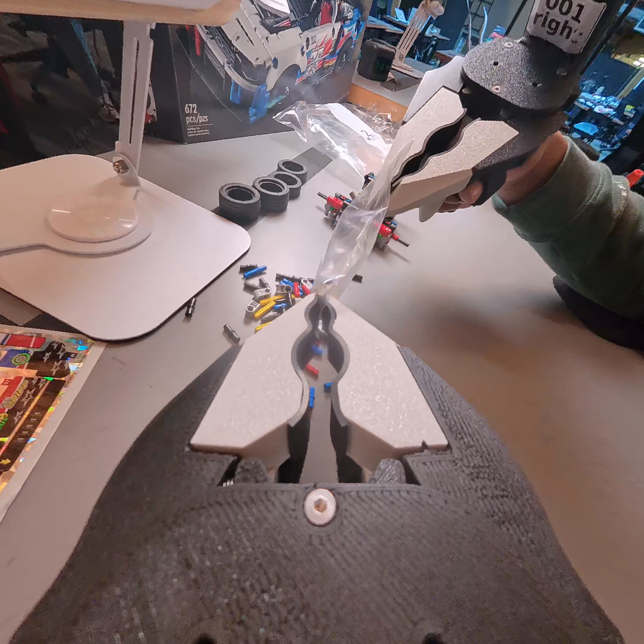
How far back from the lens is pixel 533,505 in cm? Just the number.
5.4

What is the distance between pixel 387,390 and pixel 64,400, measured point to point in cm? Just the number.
18.5

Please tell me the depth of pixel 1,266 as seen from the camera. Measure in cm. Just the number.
19.1

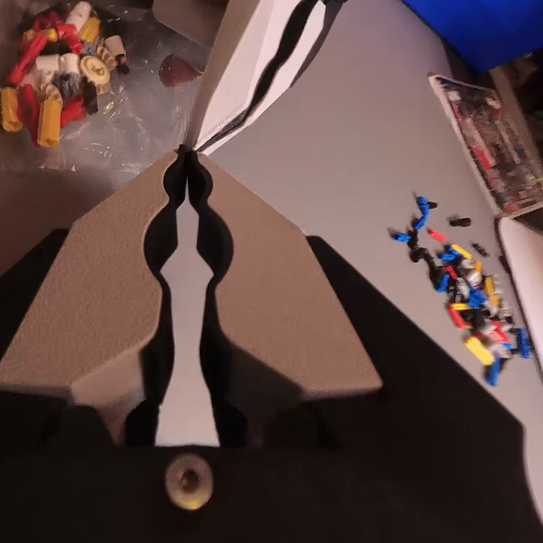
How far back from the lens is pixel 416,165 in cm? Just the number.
35.8

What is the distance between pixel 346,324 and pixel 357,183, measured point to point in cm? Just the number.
22.5

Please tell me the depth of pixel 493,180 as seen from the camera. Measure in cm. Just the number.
46.4

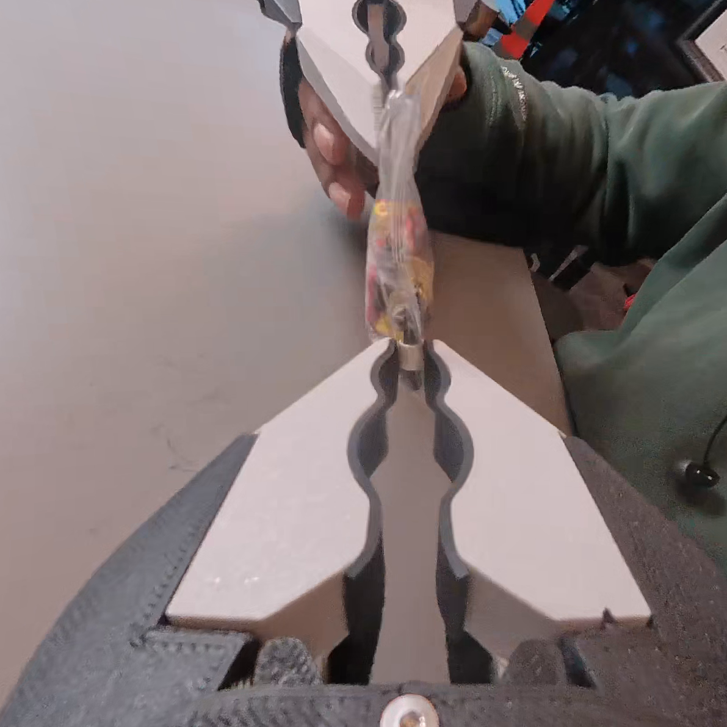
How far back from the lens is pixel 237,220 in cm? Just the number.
27.7

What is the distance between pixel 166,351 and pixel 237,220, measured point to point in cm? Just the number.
9.7

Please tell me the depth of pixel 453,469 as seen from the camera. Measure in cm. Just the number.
10.5

